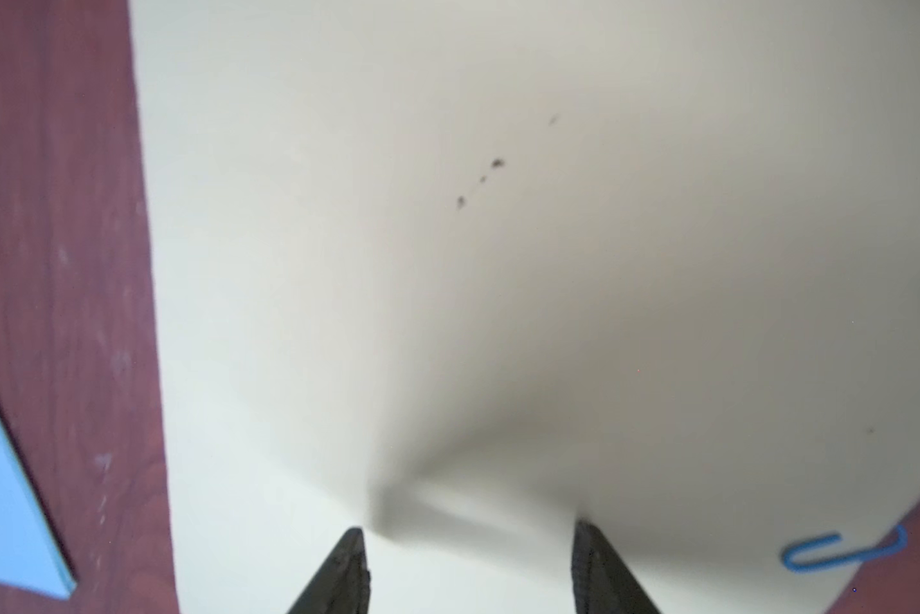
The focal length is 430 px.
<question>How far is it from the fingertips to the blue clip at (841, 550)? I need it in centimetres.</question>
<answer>7.7</answer>
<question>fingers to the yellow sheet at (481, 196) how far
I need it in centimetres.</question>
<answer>7.2</answer>
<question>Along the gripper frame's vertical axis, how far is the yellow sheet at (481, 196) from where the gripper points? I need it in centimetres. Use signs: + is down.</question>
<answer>-7.1</answer>
